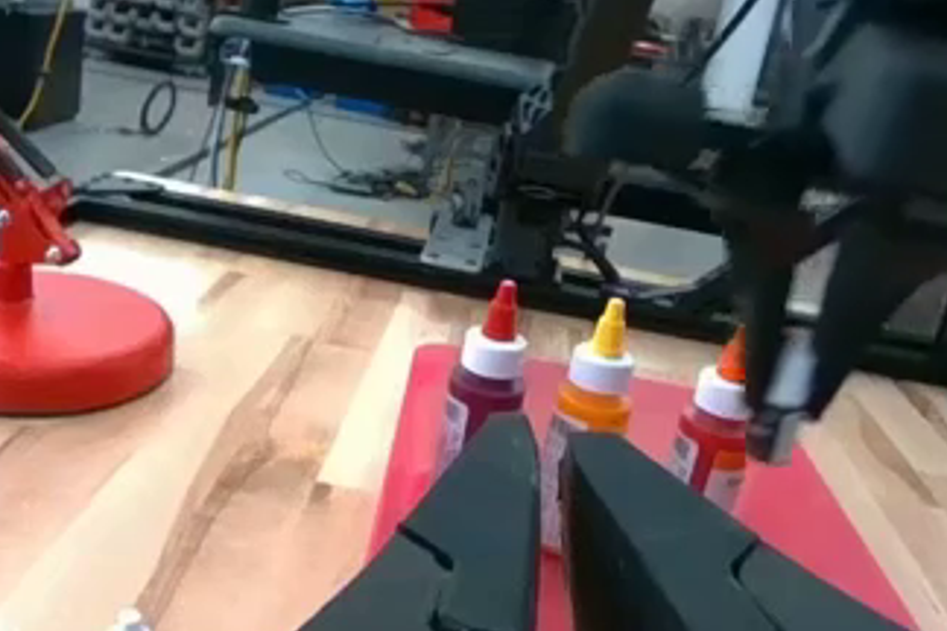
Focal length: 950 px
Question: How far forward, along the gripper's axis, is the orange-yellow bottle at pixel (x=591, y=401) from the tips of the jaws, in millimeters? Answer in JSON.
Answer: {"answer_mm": 284}

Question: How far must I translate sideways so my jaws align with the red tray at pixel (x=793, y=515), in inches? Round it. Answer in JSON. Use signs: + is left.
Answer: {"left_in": -6}

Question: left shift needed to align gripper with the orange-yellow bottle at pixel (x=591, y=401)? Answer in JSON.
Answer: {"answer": false}

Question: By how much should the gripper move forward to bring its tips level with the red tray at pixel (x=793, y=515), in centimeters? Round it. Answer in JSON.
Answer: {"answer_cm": 31}

